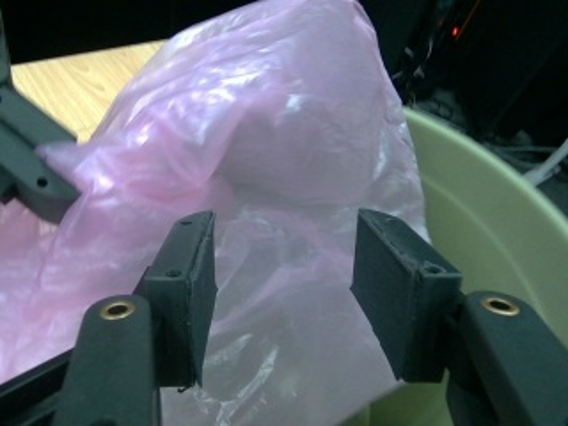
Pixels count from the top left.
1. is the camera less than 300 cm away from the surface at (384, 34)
Yep.
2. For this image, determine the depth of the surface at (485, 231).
Roughly 21.6 cm.
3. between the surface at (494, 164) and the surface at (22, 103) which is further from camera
I think the surface at (494, 164).
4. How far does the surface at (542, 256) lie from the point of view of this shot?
I'd estimate 19.3 cm.
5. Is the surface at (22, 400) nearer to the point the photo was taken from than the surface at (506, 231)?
Yep.
